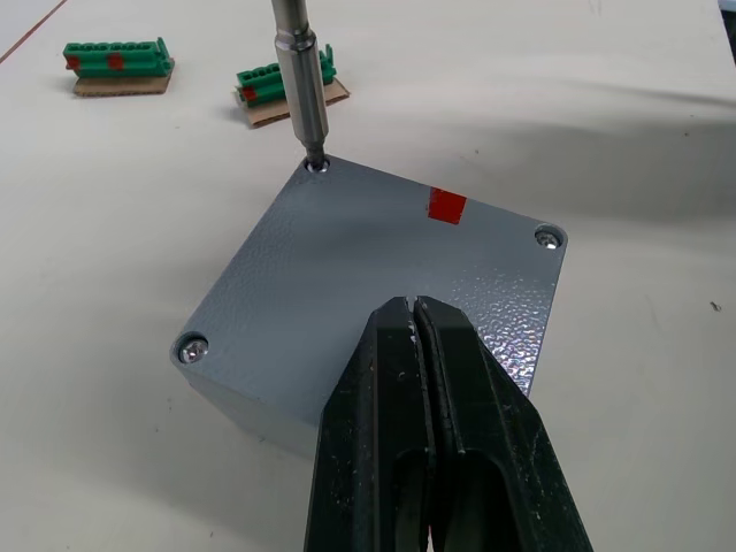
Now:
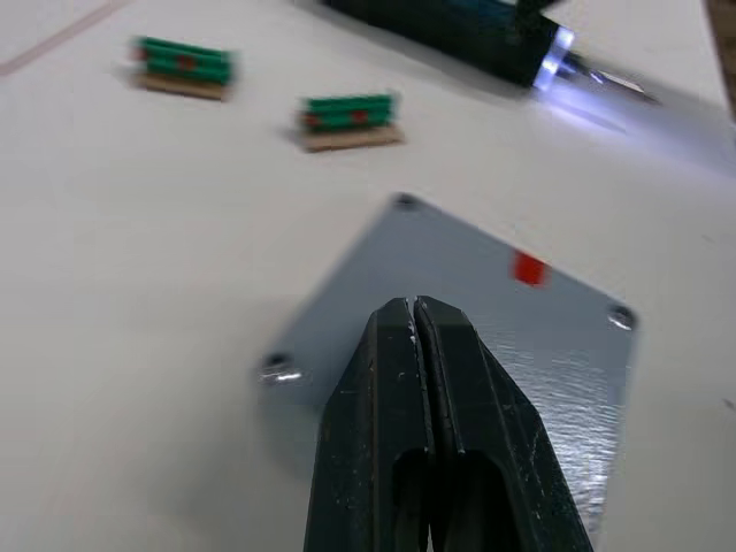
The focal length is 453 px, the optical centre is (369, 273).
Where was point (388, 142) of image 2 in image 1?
[330, 100]
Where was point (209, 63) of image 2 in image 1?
[140, 57]
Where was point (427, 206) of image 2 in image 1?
[341, 162]
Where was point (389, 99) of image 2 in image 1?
[322, 55]
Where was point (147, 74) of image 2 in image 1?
[81, 81]
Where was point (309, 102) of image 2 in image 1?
[241, 77]
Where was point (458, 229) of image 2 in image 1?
[378, 179]
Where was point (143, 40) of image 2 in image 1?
[67, 48]
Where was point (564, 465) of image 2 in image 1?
hidden
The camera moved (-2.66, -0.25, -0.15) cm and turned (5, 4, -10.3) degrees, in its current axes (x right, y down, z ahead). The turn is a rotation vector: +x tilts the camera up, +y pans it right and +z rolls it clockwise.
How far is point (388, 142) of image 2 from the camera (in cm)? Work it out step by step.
In image 1: (330, 100)
Lens distortion: small
With the camera's turn undone = (330, 100) rotated by (-5, -4, 10.3) degrees = (327, 136)
Shift in x = 327 - 388 = -61 px
Pixels from centre = 327 - 369 = -42 px
Depth = (focal length · move right - pixels from centre · move ahead) / shift = (453 · (-2.66) - (-42) · (-0.15)) / (-61) = (-1204.98 - 6.3) / (-61) = -1211.28 / (-61) = 19.9 cm
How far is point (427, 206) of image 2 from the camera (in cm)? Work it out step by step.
In image 1: (341, 162)
Lens distortion: small
With the camera's turn undone = (341, 162) rotated by (-5, -4, 10.3) degrees = (327, 197)
Shift in x = 327 - 427 = -100 px
Pixels from centre = 327 - 369 = -42 px
Depth = (focal length · move right - pixels from centre · move ahead) / shift = (453 · (-2.66) - (-42) · (-0.15)) / (-100) = (-1204.98 - 6.3) / (-100) = -1211.28 / (-100) = 12.1 cm
